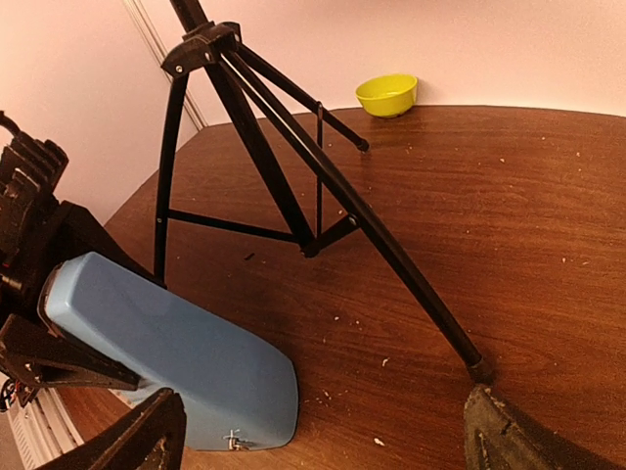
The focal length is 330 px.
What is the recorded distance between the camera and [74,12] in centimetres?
53.1

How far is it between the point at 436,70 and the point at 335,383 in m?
0.521

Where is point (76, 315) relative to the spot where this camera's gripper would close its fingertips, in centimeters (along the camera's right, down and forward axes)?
(-12.1, -1.3, 3.9)

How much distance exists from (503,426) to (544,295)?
0.234m

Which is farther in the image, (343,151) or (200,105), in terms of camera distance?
(200,105)

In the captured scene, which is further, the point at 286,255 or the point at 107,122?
the point at 107,122

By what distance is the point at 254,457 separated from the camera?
0.232 meters

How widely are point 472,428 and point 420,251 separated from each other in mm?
257

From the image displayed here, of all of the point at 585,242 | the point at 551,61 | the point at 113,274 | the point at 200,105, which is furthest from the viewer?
the point at 200,105

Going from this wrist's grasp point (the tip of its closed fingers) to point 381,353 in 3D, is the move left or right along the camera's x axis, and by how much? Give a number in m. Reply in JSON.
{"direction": "right", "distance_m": 0.053}

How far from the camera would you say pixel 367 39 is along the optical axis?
1.753ft

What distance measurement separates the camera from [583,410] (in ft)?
0.544

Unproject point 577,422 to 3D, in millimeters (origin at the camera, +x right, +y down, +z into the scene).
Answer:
(190, 138, 162)

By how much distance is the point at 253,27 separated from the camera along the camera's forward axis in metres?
0.615

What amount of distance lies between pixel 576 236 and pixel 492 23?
362mm

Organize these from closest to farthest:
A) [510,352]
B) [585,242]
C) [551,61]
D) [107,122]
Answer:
[510,352] → [585,242] → [551,61] → [107,122]

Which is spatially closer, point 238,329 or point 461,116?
point 238,329

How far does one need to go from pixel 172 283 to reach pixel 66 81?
1.957ft

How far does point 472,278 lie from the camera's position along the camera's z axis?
0.935ft

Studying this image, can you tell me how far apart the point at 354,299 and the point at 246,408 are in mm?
153

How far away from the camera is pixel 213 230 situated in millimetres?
486

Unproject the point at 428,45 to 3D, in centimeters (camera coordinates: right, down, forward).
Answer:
(19.1, -32.1, 48.6)

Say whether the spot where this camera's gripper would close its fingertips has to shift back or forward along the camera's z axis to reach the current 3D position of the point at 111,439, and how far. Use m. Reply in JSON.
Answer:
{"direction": "back", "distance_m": 0.033}

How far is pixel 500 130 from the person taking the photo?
426mm

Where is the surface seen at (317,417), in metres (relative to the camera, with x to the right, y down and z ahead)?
(0.000, 0.152, 0.245)

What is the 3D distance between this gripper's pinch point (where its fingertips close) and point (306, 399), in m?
0.189

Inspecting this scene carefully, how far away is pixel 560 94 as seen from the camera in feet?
1.367
